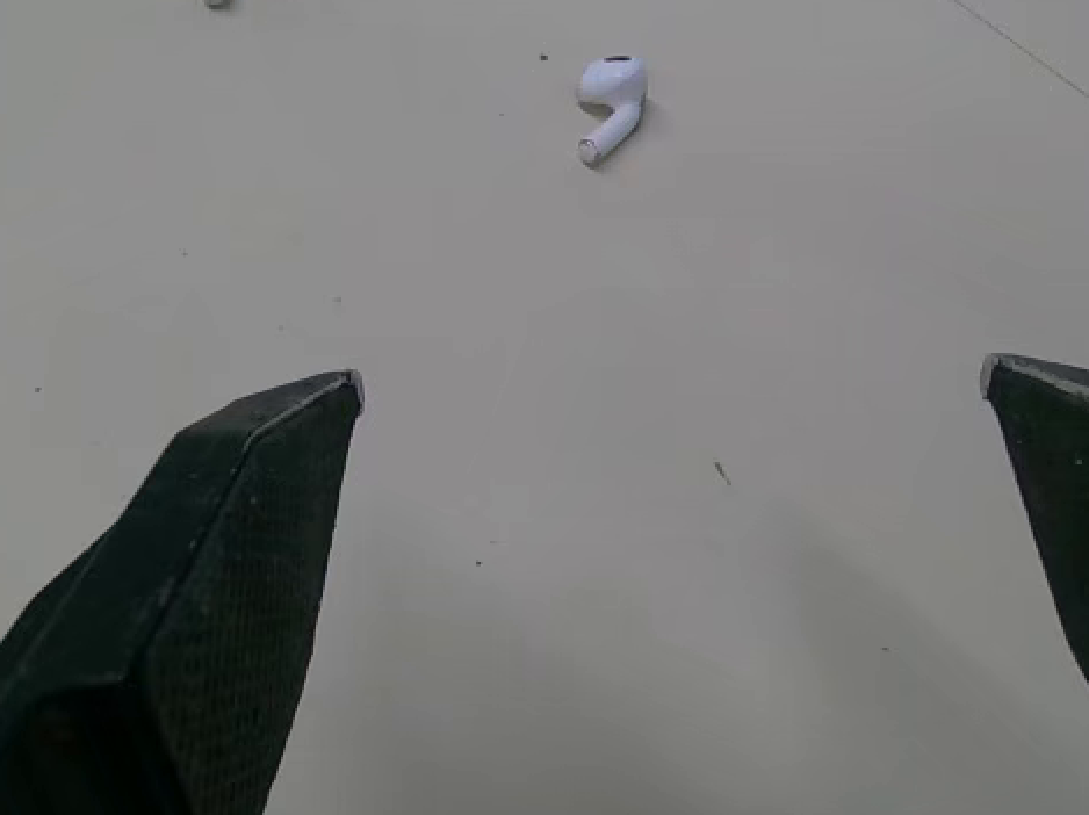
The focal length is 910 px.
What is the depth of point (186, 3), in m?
0.22
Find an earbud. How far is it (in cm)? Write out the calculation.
Position in the image: (614, 80)
Endpoints: (612, 59), (612, 149)
Size in pixels = 149 - 59 = 90 px
Real size ≈ 2.2 cm
Distance = focal length * real size / size in pixels = 910 * 2.2 / 90 = 22.2 cm
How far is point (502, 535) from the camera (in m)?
0.15
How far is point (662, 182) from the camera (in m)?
0.22
